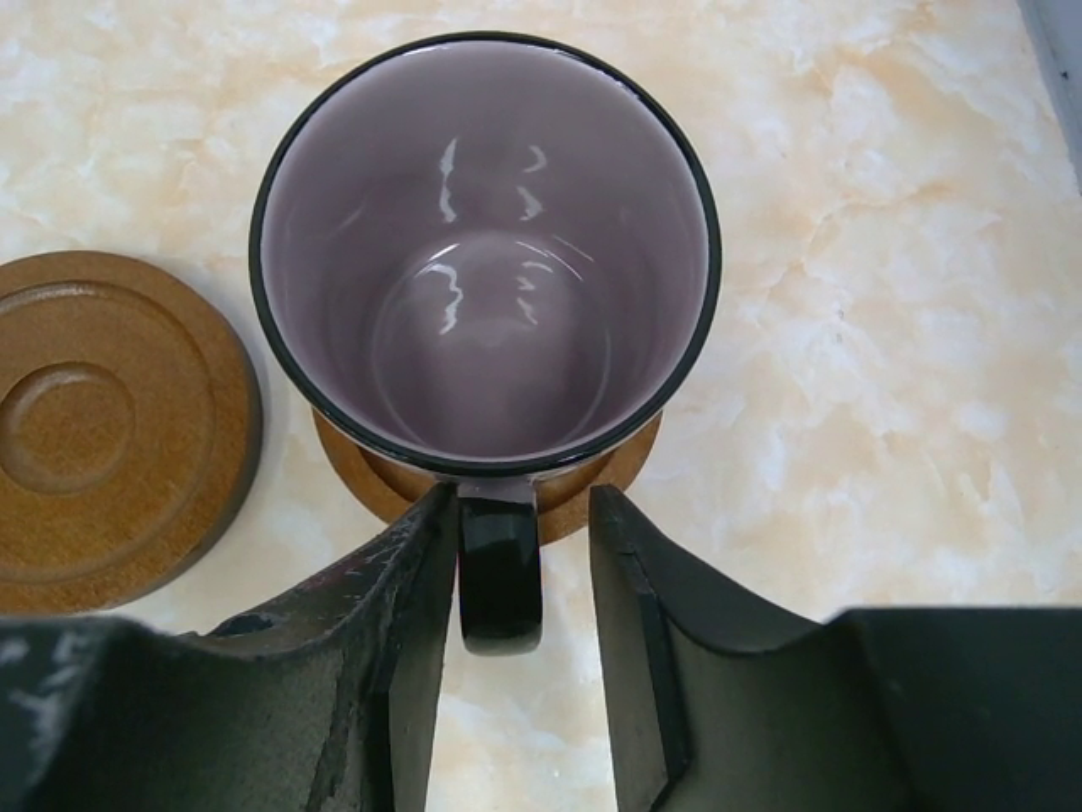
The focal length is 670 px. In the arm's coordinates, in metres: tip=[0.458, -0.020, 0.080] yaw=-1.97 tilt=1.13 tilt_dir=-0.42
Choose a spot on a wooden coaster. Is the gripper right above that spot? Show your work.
Wooden coaster: pixel (132, 415)
Where the gripper would land: (524, 501)
Error right in the image ≈ -0.116 m
Error up in the image ≈ 0.030 m
Image right, in the arm's axes = (cos(yaw), sin(yaw)) = (cos(-1.97), sin(-1.97)) = (-0.389, -0.921)
Image up, in the arm's axes = (-sin(yaw), cos(yaw)) = (0.921, -0.389)
Move = error right × image right + error up × image up = -0.116 × (-0.389, -0.921) + 0.030 × (0.921, -0.389) = (0.073, 0.095) m
Goal = tip + move = (0.458, -0.020) + (0.073, 0.095) = (0.531, 0.075) m
Length of the move = √(0.073² + 0.095²) = 0.120 m
Lined up (within 0.02 m)? 0.120 ≥ 0.02, so no
